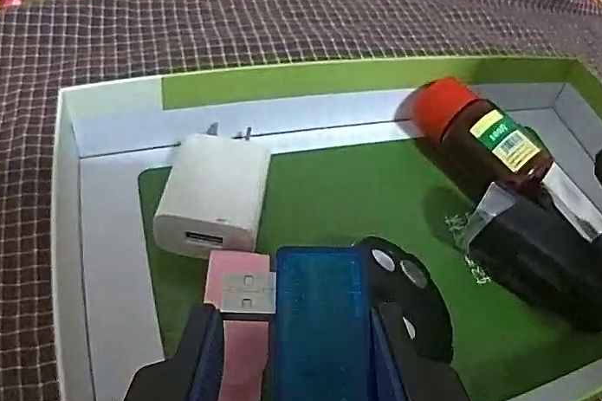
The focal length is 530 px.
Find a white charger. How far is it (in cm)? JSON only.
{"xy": [212, 197], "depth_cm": 16.8}
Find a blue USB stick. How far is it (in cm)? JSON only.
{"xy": [323, 341], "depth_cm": 10.9}
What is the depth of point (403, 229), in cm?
19.4
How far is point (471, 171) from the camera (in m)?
0.197
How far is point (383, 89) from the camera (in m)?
0.217
